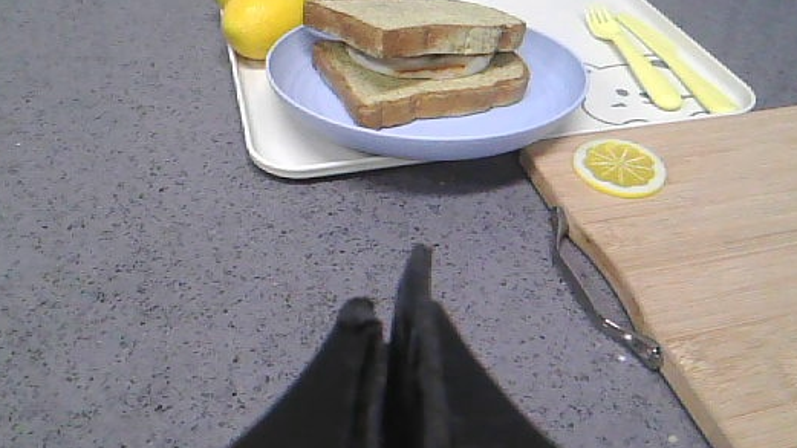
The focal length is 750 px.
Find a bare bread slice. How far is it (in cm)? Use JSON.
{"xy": [380, 101], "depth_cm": 48.6}
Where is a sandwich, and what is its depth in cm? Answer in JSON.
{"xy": [404, 60], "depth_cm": 51.7}
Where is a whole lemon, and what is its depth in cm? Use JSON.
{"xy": [262, 14], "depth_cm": 56.1}
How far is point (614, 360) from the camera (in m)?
0.38
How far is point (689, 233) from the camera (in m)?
0.43
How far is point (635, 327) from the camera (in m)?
0.39
